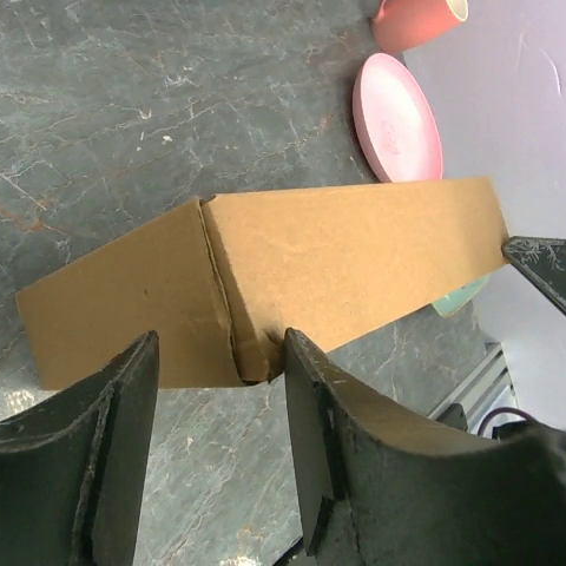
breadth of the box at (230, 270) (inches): 2
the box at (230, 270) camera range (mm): 140
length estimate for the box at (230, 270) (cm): 30
